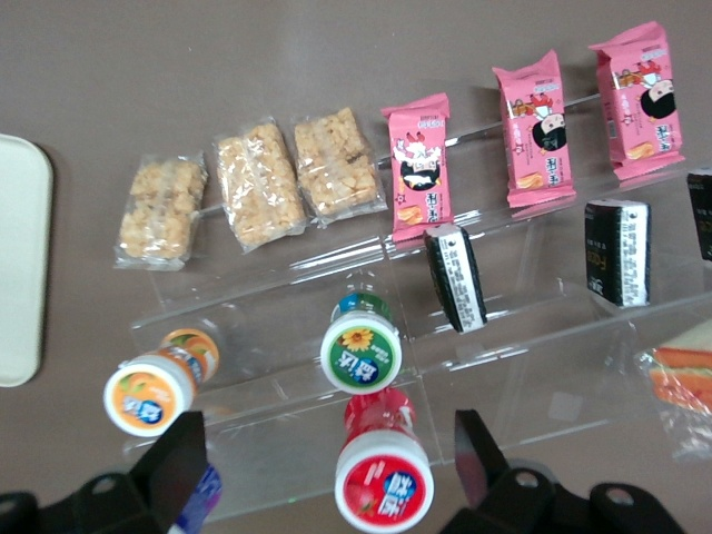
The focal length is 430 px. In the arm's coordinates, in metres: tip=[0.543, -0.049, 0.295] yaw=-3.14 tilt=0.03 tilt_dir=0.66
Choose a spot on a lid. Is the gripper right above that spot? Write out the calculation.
Lid: at (362, 356)
Spot straight below the gripper: (352, 318)
Error right in the image ≈ 0.006 m
Error up in the image ≈ -0.026 m
Image right, in the arm's axes = (cos(yaw), sin(yaw)) = (cos(-3.14), sin(-3.14)) = (-1.000, -0.002)
Image up, in the arm's axes = (-sin(yaw), cos(yaw)) = (0.002, -1.000)
Move = error right × image right + error up × image up = 0.006 × (-1.000, -0.002) + (-0.026) × (0.002, -1.000) = (-0.006, 0.026) m
New position = tip + move = (0.543, -0.049) + (-0.006, 0.026) = (0.537, -0.023) m
Length of the move = √((-0.006)² + 0.026²) = 0.027 m
Lined up (within 0.02 m)? 0.027 ≥ 0.02, so no
